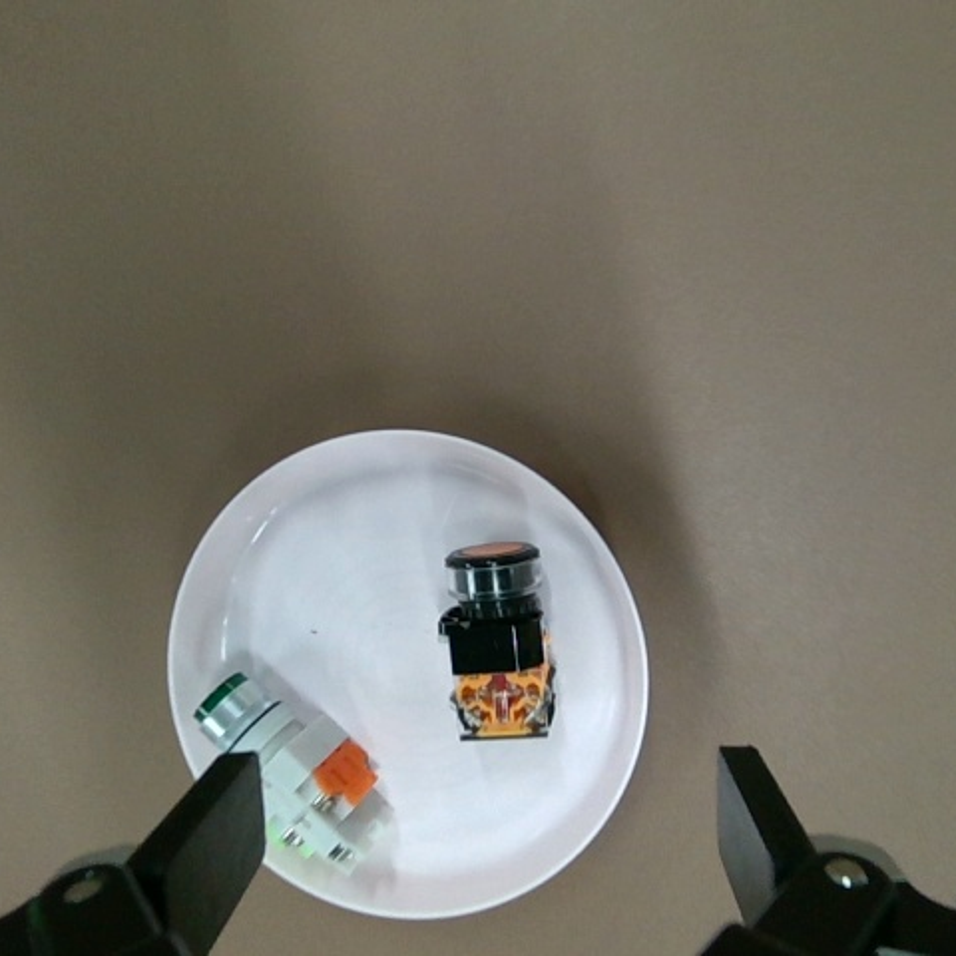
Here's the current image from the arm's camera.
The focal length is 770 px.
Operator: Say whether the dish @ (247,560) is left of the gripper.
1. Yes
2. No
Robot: 1
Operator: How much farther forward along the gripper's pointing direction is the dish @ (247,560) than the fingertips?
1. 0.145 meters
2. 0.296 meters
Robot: 1
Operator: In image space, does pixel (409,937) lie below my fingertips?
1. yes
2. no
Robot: 1
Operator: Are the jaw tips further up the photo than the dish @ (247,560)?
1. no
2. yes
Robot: 1
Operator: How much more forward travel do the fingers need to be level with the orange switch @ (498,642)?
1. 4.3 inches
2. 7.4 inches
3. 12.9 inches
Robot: 1
